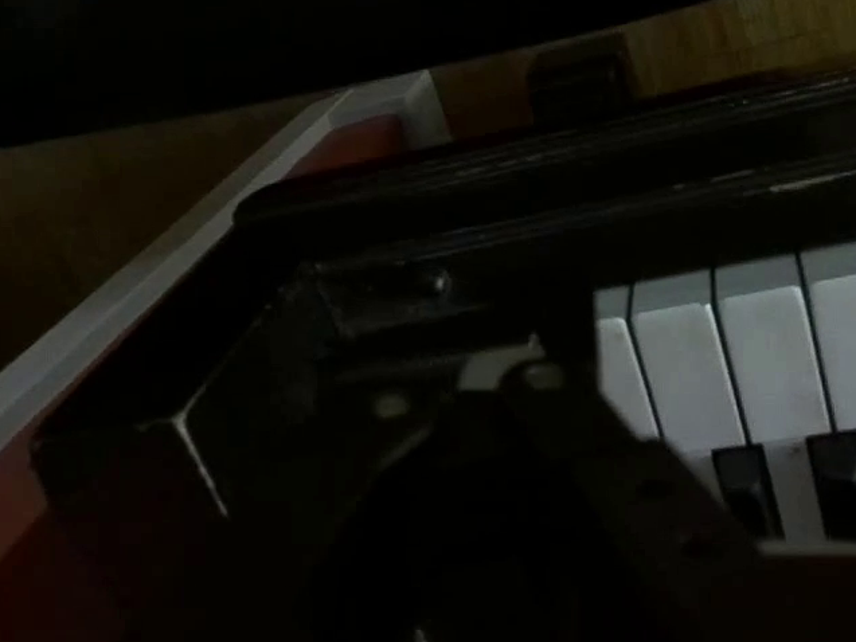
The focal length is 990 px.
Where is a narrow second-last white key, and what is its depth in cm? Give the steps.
Position in the image: (761, 302)
Edges: (741, 409), (823, 392)
Size in the image = √((823 − 741)² + (409 − 392)²) = 84 px
True size ≈ 2.2 cm
Distance from the camera = focal length × true size ÷ size in the image = 990 × 2.2 ÷ 84 = 25.9 cm
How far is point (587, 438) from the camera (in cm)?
10.7
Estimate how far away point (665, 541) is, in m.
0.088
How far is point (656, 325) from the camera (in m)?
0.260
